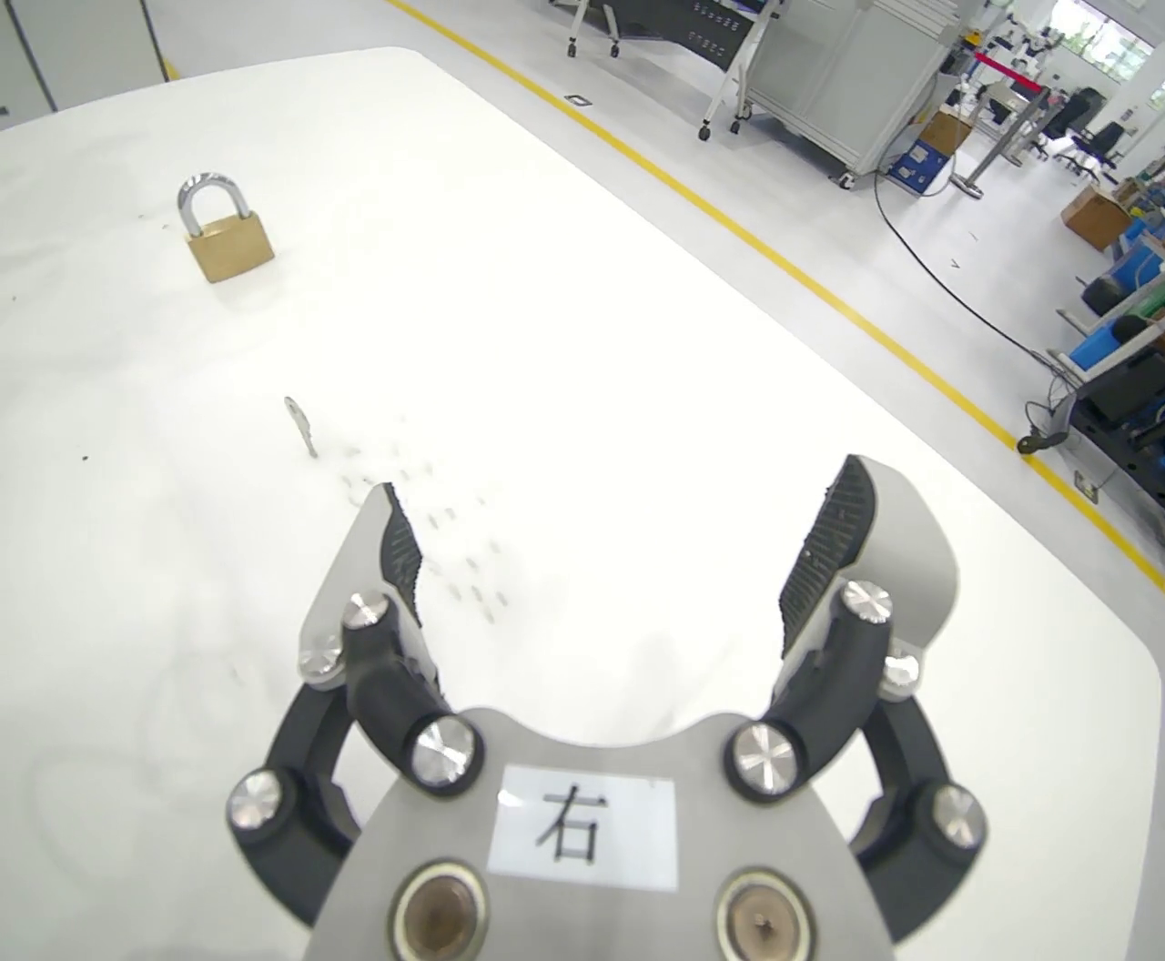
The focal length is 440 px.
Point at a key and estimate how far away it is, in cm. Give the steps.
Position in the image: (293, 409)
Edge pixels: (288, 397), (317, 455)
Apparent span = sqrt((317 - 288)^2 + (455 - 397)^2) = 65 px
True span ≈ 3.2 cm
Distance from the camera = focal length * true span / apparent span = 440 * 3.2 / 65 = 21.7 cm
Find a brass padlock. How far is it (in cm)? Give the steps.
Position in the image: (232, 245)
Edge pixels: (200, 174), (240, 273)
Apparent span = sqrt((240 - 200)^2 + (273 - 174)^2) = 107 px
True span ≈ 5.8 cm
Distance from the camera = focal length * true span / apparent span = 440 * 5.8 / 107 = 23.9 cm
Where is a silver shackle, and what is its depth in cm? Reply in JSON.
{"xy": [196, 181], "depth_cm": 22.5}
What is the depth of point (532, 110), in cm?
200.4
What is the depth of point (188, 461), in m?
0.206
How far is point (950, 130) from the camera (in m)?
2.481
